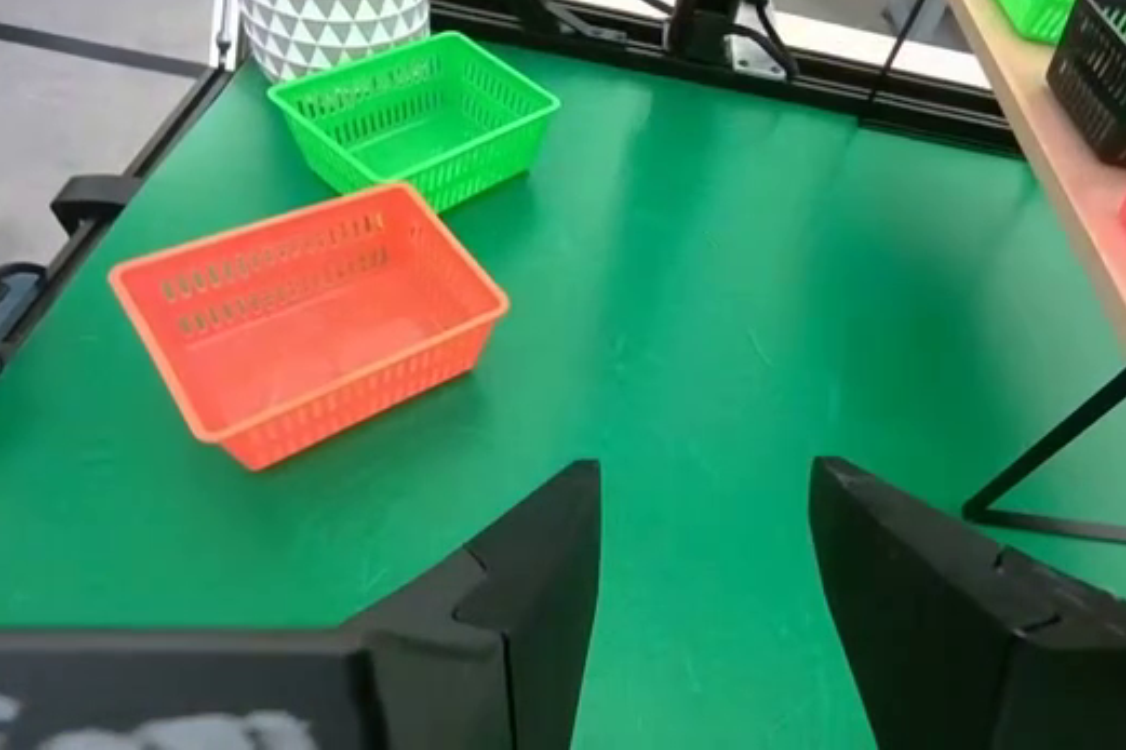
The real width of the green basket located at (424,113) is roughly 159 millimeters.
